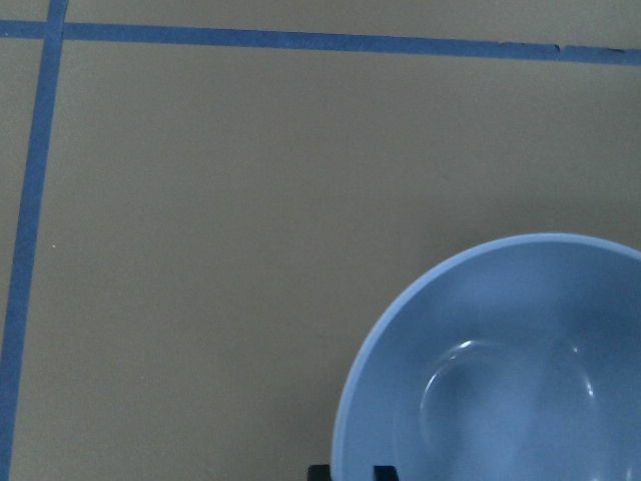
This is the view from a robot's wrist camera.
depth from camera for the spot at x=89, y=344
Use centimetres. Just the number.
22.1
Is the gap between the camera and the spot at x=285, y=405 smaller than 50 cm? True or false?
True.
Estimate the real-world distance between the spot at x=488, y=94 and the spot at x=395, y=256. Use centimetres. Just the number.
10.0
